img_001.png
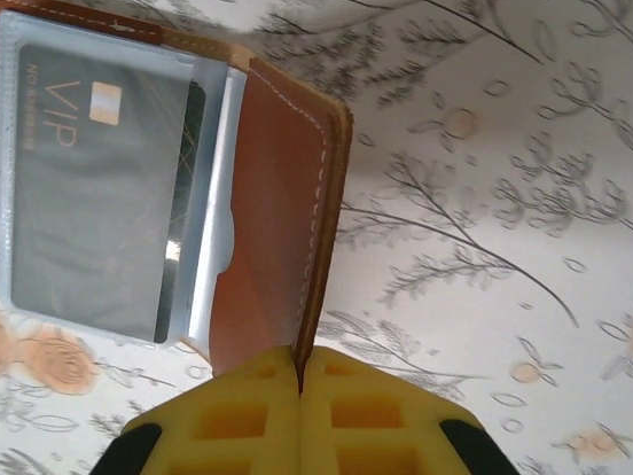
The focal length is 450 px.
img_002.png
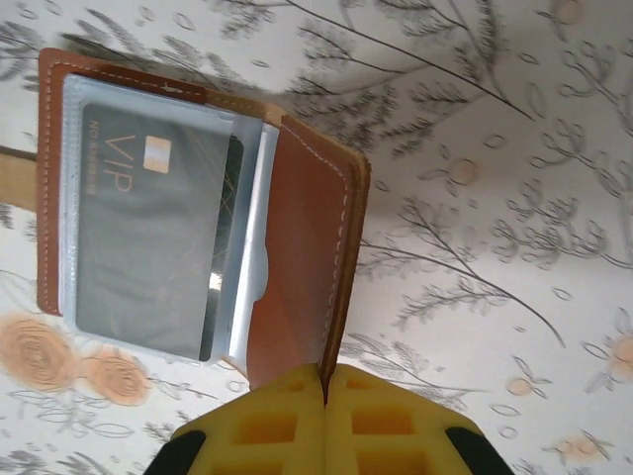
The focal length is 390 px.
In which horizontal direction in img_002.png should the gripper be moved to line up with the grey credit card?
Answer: left
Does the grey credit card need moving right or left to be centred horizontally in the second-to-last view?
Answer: right
